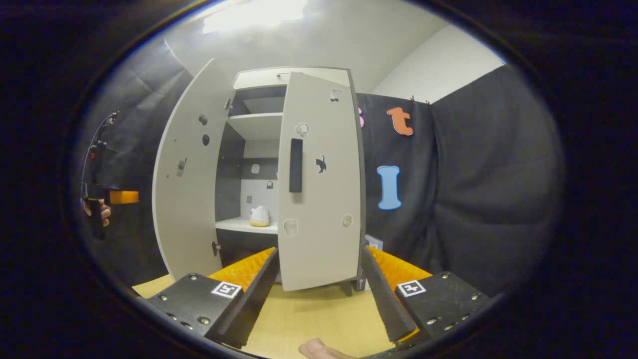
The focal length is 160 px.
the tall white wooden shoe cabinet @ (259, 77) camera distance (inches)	20.8
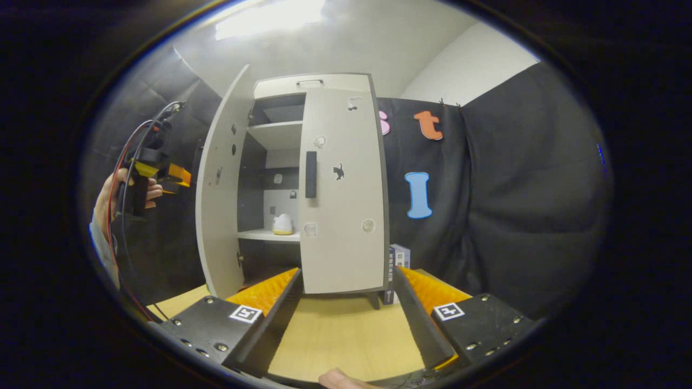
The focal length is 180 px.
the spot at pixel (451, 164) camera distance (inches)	39.7
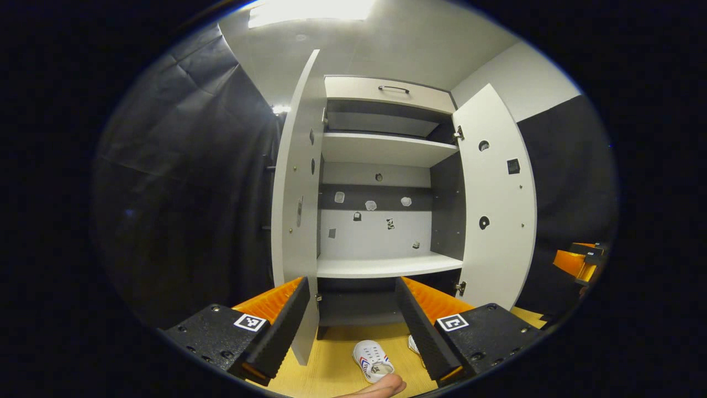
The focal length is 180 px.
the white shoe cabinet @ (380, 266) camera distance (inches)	20.3
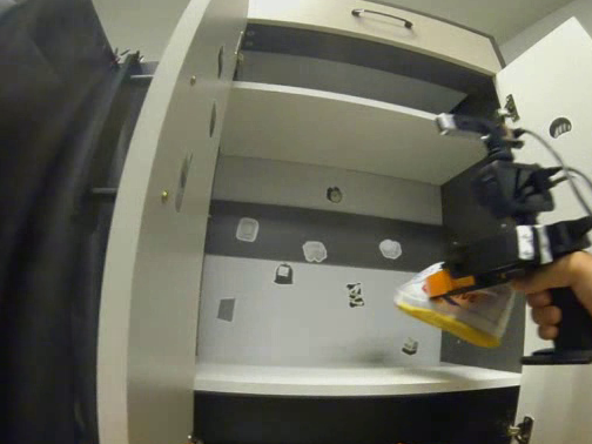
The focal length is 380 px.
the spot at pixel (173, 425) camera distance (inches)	9.1
